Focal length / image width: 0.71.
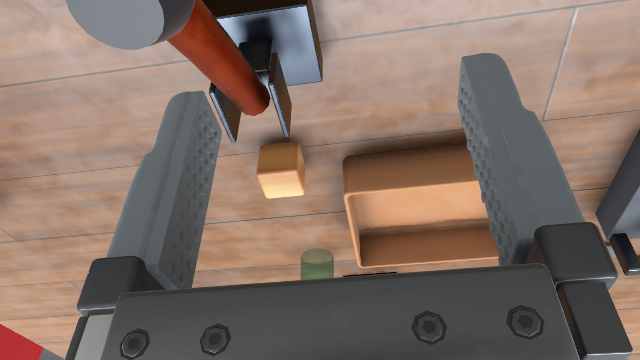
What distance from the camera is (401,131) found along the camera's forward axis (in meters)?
0.525

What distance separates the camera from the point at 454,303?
0.217 feet

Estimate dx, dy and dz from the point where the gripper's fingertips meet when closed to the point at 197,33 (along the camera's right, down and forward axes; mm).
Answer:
(-66, -51, 105)

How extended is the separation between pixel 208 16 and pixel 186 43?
0.71 inches

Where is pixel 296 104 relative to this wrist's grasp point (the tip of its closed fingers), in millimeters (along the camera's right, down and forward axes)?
(-29, -58, 366)

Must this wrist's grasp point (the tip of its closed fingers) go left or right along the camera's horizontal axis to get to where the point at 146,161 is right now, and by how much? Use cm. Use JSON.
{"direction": "left", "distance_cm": 4.5}

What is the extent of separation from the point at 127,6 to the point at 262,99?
175 mm

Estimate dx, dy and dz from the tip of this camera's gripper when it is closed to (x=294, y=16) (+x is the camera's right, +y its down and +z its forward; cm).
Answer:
(-2.4, -11.1, 24.6)

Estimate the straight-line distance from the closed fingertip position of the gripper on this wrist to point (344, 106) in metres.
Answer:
0.373

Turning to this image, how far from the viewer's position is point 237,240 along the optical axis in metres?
0.711

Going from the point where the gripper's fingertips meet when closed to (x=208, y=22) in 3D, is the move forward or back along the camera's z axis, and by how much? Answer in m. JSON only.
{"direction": "forward", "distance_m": 0.110}

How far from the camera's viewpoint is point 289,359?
2.56 inches

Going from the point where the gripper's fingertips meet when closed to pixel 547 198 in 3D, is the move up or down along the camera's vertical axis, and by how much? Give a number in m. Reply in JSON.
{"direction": "down", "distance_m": 0.027}

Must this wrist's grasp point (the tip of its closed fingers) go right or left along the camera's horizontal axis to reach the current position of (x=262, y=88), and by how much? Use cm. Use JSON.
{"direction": "left", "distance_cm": 4.6}

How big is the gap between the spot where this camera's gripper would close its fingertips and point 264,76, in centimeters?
25.0

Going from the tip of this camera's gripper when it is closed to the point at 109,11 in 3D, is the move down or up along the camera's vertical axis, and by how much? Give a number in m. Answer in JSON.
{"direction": "up", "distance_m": 0.041}

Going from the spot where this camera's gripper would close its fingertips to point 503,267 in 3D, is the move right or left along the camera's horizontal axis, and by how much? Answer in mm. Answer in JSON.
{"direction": "right", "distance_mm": 24}

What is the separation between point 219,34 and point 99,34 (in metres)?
0.081

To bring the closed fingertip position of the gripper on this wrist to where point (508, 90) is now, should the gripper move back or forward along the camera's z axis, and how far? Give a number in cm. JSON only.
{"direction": "back", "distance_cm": 2.2}

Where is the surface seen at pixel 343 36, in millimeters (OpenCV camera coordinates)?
(22, -135, 429)
